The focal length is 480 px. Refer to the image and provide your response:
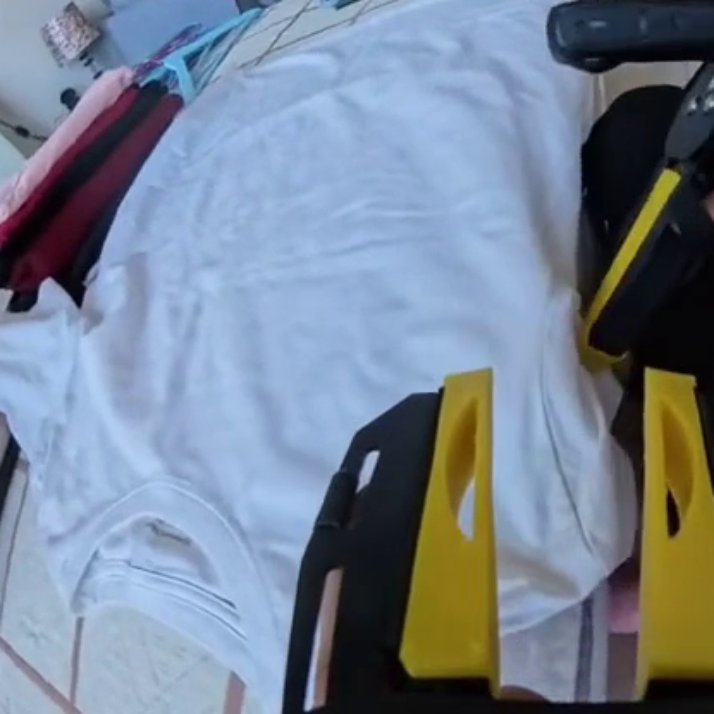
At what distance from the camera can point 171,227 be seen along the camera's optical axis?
22.79 inches

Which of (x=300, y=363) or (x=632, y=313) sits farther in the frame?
(x=300, y=363)

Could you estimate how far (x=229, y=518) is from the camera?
28.6cm

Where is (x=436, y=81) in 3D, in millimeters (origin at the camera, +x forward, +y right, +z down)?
(443, 60, -275)

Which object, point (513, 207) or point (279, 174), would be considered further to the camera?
point (279, 174)

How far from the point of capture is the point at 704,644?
47 mm

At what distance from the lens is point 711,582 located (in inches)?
2.11

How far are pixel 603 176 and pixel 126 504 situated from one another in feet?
1.493

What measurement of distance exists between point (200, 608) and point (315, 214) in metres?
0.298

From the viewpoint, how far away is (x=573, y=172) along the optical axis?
0.305m

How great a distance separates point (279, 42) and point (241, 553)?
0.932 m

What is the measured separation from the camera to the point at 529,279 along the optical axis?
0.264 metres

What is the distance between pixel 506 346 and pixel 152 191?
0.641 meters

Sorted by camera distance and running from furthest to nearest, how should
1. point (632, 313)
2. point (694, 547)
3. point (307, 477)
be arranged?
1. point (307, 477)
2. point (632, 313)
3. point (694, 547)

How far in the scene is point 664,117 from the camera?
12.39 inches

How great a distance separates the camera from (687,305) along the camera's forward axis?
0.254 metres

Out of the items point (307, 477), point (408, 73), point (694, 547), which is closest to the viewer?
point (694, 547)

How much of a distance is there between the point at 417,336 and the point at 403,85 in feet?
1.064

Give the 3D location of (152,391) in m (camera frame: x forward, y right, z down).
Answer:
(0.403, -0.173, 0.026)

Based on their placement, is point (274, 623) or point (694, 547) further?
point (274, 623)

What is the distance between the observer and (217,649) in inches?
9.98

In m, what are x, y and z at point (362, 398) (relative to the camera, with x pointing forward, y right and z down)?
(0.281, 0.003, 0.023)
